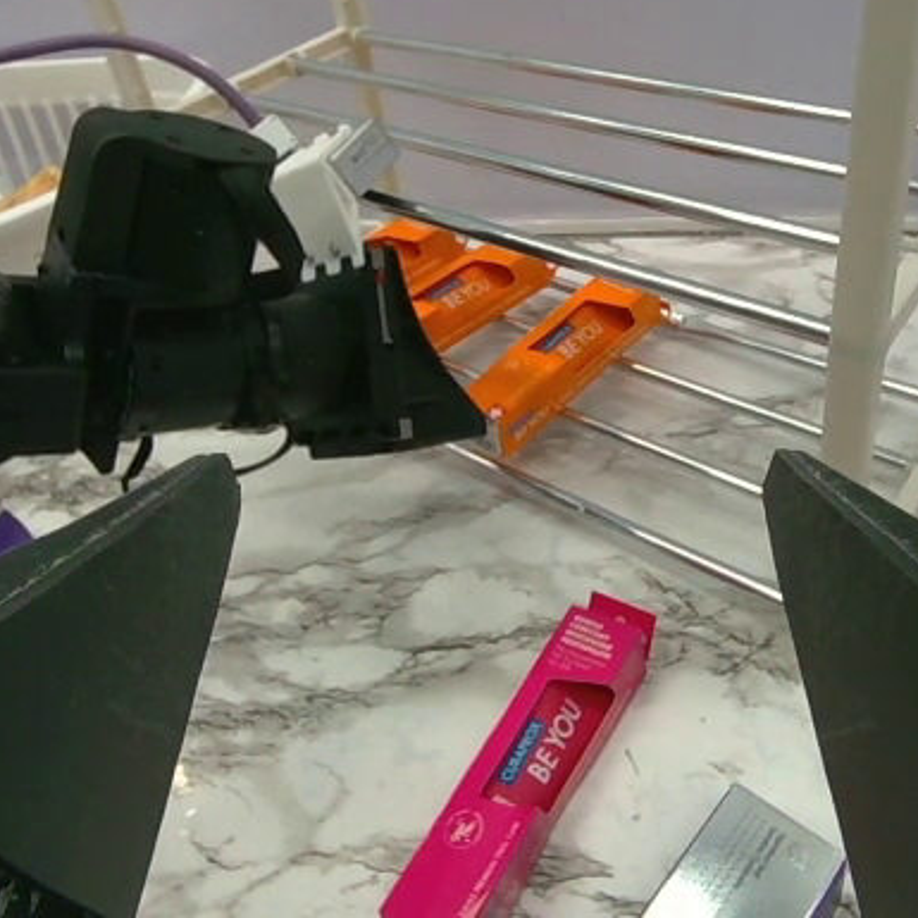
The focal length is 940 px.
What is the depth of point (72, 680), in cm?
9.8
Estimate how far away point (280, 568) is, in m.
0.529
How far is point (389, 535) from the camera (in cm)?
54.0
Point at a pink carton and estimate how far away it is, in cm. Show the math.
Position in the image: (470, 869)
Opposite edges: (485, 745), (568, 797)
Apparent size = √((568 − 485)² + (797 − 745)²) = 98 px
Actual size ≈ 4.0 cm
Depth = focal length × actual size / apparent size = 940 × 4.0 / 98 = 38.4 cm
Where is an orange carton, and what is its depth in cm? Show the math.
Position in the image: (540, 375)
Opposite edges: (537, 330), (587, 385)
Apparent size = √((587 − 537)² + (385 − 330)²) = 74 px
Actual size ≈ 4.5 cm
Depth = focal length × actual size / apparent size = 940 × 4.5 / 74 = 57.2 cm
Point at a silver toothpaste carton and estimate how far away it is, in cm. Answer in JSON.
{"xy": [752, 864], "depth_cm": 34.1}
